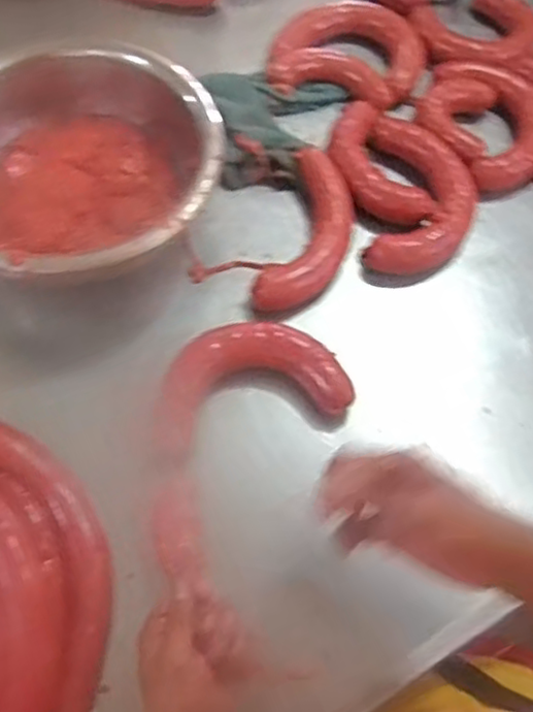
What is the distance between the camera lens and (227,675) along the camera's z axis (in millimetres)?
493

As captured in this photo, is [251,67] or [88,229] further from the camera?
[251,67]

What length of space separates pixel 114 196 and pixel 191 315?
14.3 cm

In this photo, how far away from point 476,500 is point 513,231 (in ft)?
1.28

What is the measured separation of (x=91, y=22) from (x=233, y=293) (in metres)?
0.47

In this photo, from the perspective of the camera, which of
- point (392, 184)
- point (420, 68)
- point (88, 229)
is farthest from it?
point (420, 68)

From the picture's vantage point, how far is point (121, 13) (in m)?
0.88

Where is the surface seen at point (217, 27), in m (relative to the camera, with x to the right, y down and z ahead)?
(-0.068, -0.437, 0.886)

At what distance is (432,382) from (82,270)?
1.295 feet

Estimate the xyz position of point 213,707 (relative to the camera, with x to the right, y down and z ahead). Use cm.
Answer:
(-3.9, 24.3, 48.1)

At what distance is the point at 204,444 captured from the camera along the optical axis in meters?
0.60

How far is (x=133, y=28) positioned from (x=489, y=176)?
1.644 feet

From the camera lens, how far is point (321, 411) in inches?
24.44

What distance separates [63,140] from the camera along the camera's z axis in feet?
2.27

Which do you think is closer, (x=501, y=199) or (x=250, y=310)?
(x=250, y=310)

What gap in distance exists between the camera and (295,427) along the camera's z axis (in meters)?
0.62

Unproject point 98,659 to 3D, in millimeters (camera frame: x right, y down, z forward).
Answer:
(-130, 229, 516)

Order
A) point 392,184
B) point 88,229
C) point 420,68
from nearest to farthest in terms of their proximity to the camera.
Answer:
point 88,229
point 392,184
point 420,68

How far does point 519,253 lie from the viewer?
741mm

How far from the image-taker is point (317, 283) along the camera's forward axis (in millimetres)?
663

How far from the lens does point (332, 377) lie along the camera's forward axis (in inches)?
24.64

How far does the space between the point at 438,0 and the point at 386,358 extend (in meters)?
0.50
